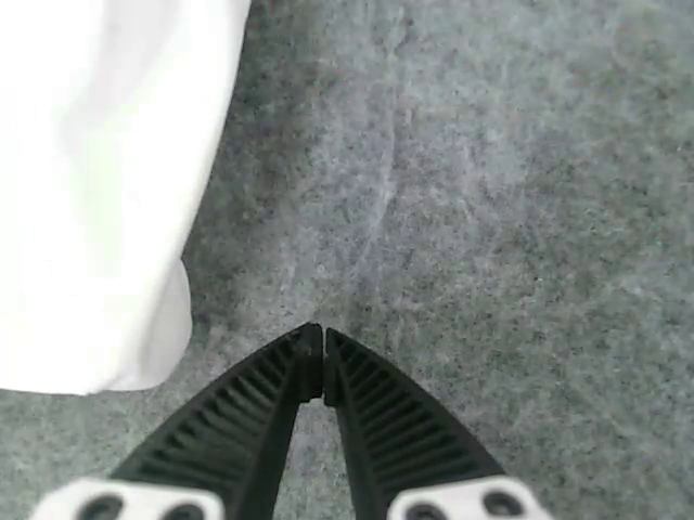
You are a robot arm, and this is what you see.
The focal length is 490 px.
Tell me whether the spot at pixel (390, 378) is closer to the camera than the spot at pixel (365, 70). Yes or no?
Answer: Yes
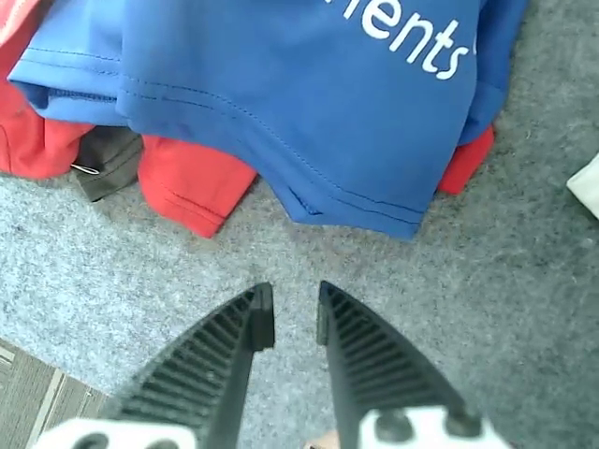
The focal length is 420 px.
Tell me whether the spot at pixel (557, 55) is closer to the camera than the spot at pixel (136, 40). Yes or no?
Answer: No
